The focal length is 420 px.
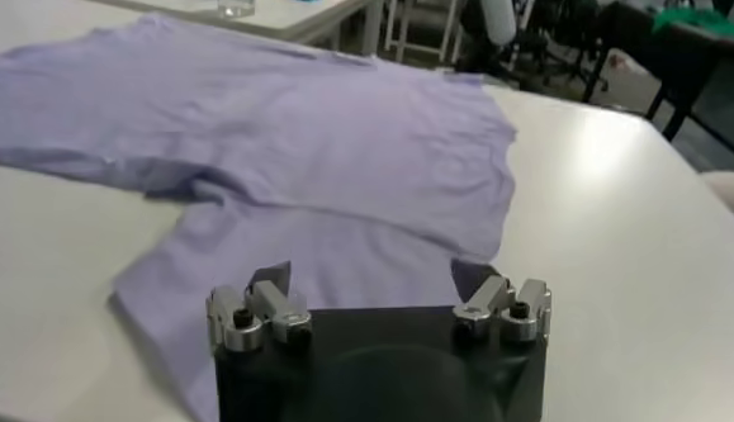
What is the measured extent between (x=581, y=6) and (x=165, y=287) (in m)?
3.820

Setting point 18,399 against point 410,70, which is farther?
point 410,70

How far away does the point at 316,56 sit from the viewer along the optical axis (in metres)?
0.619

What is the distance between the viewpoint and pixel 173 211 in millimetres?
299

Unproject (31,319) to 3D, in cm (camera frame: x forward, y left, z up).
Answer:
(21.5, 16.8, -5.4)

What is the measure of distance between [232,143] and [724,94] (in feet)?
8.094

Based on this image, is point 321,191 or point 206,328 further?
point 321,191

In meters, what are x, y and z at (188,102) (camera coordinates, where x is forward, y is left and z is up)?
(0.441, 0.186, 0.113)

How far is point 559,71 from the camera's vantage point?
3490 mm

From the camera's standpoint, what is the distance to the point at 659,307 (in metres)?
0.275

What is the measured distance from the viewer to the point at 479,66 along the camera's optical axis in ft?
7.653

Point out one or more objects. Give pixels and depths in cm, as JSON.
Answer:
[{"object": "shirt", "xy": [289, 134], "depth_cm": 41.2}]

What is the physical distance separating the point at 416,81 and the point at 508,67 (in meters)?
3.350

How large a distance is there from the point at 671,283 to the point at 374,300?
223 mm

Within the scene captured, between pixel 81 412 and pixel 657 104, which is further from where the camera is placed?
pixel 657 104

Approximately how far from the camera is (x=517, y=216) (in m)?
0.346

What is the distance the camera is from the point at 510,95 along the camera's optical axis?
60.1 cm

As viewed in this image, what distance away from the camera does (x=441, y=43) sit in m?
3.932
